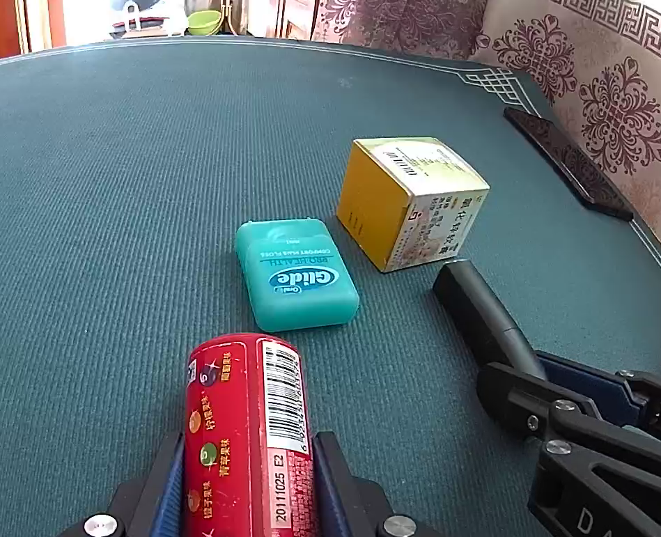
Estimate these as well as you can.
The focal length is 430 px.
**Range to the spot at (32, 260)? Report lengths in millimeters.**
155 mm.

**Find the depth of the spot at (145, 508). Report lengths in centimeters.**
The spot at (145, 508) sits about 7.1 cm away.

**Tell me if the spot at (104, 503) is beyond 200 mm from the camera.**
nope

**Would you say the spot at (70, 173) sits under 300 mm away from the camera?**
yep

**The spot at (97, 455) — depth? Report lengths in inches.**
Somewhere near 4.2 in.

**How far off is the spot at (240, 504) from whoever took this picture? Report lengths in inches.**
Close to 3.3 in.

